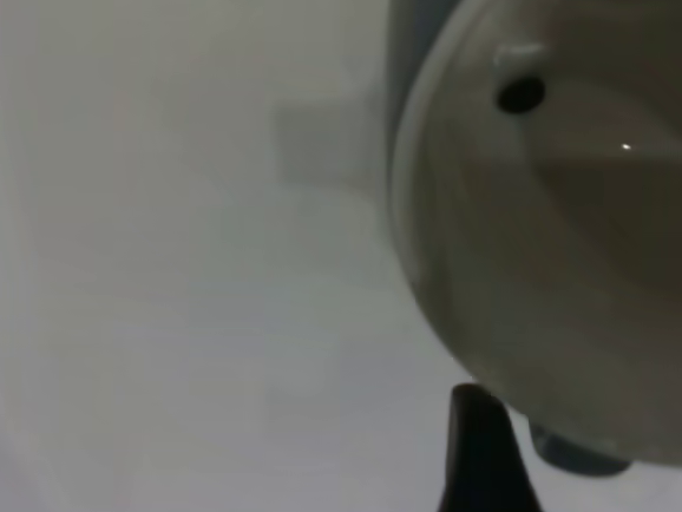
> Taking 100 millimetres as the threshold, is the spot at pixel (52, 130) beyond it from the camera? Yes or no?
yes
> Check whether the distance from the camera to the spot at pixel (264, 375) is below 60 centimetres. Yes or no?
yes
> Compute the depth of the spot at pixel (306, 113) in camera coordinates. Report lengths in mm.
199 millimetres
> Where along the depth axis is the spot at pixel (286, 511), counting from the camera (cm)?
31.9 centimetres
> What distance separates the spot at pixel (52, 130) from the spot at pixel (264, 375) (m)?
0.111 metres
